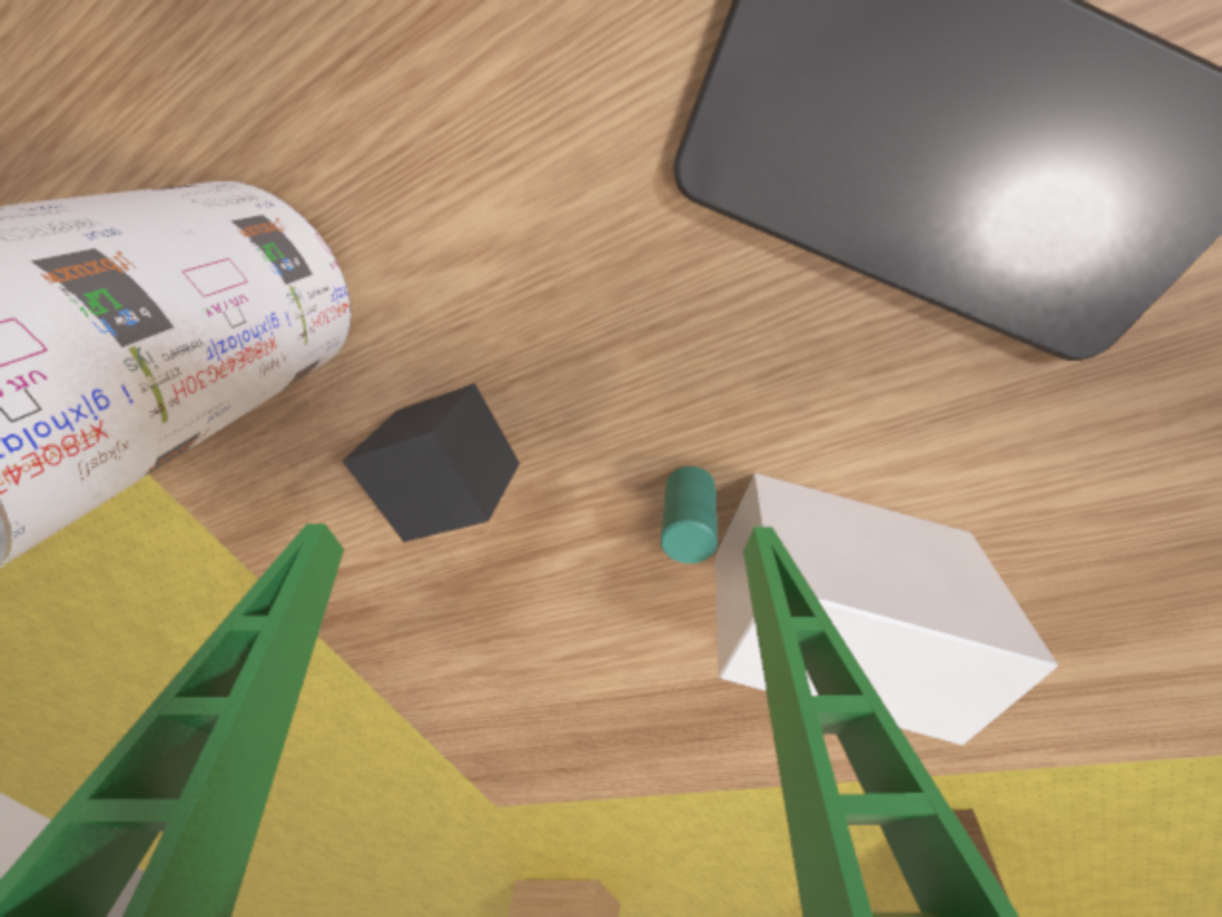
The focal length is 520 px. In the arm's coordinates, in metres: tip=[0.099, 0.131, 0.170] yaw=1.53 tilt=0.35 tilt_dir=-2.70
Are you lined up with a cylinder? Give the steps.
Cylinder: pixel (690, 516)
Going straight down, the gripper lands at: (602, 386)
Error right in the picture ~ 0.037 m
Error up in the picture ~ -0.031 m
Picture right, in the arm's axes = (cos(yaw), sin(yaw)) = (cos(1.53), sin(1.53)) = (0.041, 0.999)
Picture up, in the arm's axes = (-sin(yaw), cos(yaw)) = (-0.999, 0.041)
Move = error right * picture right + error up * picture up = 0.037 * (0.041, 0.999) + (-0.031) * (-0.999, 0.041) = (0.032, 0.036) m
New position = tip + move = (0.099, 0.131) + (0.032, 0.036) = (0.131, 0.167) m
Length of the move = sqrt(0.032**2 + 0.036**2) = 0.048 m
Lined up (within 0.02 m)? 0.048 >= 0.02, so no
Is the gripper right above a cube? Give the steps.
Cube: pixel (436, 465)
Going straight down, the gripper lands at: (602, 386)
Error right in the picture ~ -0.050 m
Error up in the picture ~ -0.016 m
Picture right, in the arm's axes = (cos(yaw), sin(yaw)) = (cos(1.53), sin(1.53)) = (0.041, 0.999)
Picture up, in the arm's axes = (-sin(yaw), cos(yaw)) = (-0.999, 0.041)
Move = error right * picture right + error up * picture up = -0.050 * (0.041, 0.999) + (-0.016) * (-0.999, 0.041) = (0.014, -0.051) m
New position = tip + move = (0.099, 0.131) + (0.014, -0.051) = (0.113, 0.080) m
Length of the move = sqrt(0.014**2 + (-0.051)**2) = 0.053 m
Lined up (within 0.02 m)? 0.053 >= 0.02, so no
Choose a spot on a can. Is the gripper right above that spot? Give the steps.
Can: pixel (146, 335)
Going straight down, the gripper lands at: (602, 386)
Error right in the picture ~ -0.093 m
Error up in the picture ~ 0.040 m
Picture right, in the arm's axes = (cos(yaw), sin(yaw)) = (cos(1.53), sin(1.53)) = (0.041, 0.999)
Picture up, in the arm's axes = (-sin(yaw), cos(yaw)) = (-0.999, 0.041)
Move = error right * picture right + error up * picture up = -0.093 * (0.041, 0.999) + 0.040 * (-0.999, 0.041) = (-0.044, -0.091) m
New position = tip + move = (0.099, 0.131) + (-0.044, -0.091) = (0.055, 0.040) m
Length of the move = sqrt((-0.044)**2 + (-0.091)**2) = 0.101 m
Lined up (within 0.02 m)? 0.101 >= 0.02, so no
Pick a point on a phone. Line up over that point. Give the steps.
Phone: pixel (969, 153)
Going straight down, the gripper lands at: (602, 386)
Error right in the picture ~ 0.096 m
Error up in the picture ~ 0.079 m
Picture right, in the arm's axes = (cos(yaw), sin(yaw)) = (cos(1.53), sin(1.53)) = (0.041, 0.999)
Picture up, in the arm's axes = (-sin(yaw), cos(yaw)) = (-0.999, 0.041)
Move = error right * picture right + error up * picture up = 0.096 * (0.041, 0.999) + 0.079 * (-0.999, 0.041) = (-0.075, 0.099) m
New position = tip + move = (0.099, 0.131) + (-0.075, 0.099) = (0.024, 0.230) m
Length of the move = sqrt((-0.075)**2 + 0.099**2) = 0.124 m
Lined up before moving (within 0.02 m)? 0.124 >= 0.02, so no
